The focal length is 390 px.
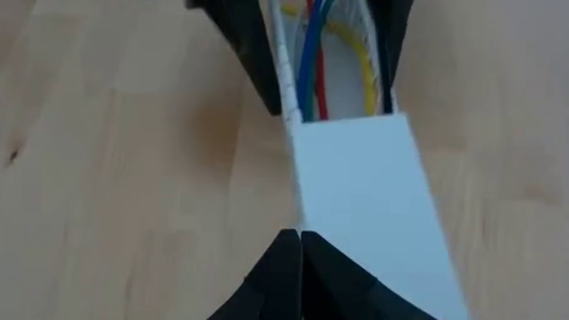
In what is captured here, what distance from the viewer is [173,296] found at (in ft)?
0.614

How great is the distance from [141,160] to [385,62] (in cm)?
14.7

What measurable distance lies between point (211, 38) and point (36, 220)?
160mm

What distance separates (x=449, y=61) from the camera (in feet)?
0.846

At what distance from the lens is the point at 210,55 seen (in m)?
0.266

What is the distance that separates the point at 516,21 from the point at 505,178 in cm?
12.1

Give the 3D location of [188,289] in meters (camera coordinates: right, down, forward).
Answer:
(-0.048, 0.064, 0.189)

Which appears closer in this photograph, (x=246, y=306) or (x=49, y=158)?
(x=246, y=306)

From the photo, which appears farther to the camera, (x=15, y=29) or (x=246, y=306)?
(x=15, y=29)

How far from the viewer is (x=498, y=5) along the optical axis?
11.07 inches

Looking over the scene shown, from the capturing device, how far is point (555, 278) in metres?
0.190

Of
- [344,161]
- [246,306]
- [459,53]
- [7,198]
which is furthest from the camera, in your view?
[459,53]

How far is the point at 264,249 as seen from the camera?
0.199 meters

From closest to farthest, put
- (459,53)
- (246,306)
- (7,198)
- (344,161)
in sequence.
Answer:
(246,306) < (344,161) < (7,198) < (459,53)

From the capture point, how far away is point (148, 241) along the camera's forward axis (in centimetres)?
20.1

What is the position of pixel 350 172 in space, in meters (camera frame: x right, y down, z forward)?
(0.026, 0.005, 0.160)

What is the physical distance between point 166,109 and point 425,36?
175 millimetres

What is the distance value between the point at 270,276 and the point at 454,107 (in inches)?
7.92

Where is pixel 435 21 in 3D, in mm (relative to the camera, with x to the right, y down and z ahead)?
(101, -93, 276)

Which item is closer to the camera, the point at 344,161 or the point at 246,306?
the point at 246,306

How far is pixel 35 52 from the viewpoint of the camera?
0.892 feet

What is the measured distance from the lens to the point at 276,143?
230 millimetres

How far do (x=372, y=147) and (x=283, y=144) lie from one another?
0.073 m
